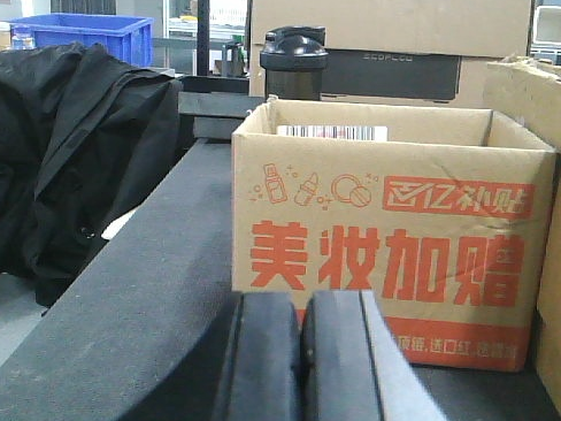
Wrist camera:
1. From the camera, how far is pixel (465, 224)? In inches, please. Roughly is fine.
14 in
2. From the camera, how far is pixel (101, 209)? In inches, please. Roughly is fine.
40 in
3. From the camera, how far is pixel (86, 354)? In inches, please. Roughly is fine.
16 in
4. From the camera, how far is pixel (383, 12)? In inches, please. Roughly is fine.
34 in
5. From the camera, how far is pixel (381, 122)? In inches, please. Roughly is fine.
20 in
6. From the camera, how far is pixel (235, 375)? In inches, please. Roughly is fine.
3 in
